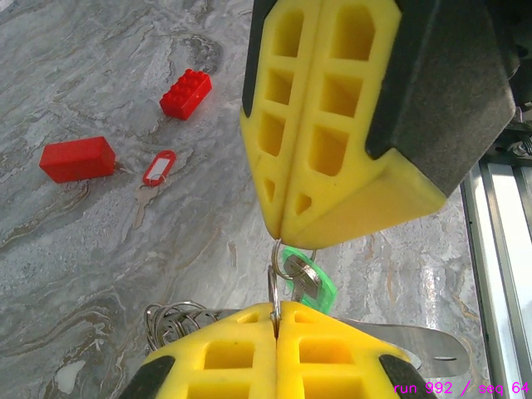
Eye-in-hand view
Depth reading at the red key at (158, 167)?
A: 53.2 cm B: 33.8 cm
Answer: B
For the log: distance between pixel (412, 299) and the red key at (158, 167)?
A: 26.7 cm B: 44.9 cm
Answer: A
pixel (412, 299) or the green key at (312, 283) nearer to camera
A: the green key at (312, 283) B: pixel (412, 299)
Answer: A
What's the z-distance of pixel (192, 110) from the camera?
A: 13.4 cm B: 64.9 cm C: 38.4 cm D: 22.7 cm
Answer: C
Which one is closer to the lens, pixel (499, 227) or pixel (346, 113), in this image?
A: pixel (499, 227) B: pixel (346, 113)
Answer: B
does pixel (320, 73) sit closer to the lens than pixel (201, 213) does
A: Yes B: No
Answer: A
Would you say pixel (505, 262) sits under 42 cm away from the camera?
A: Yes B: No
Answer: A
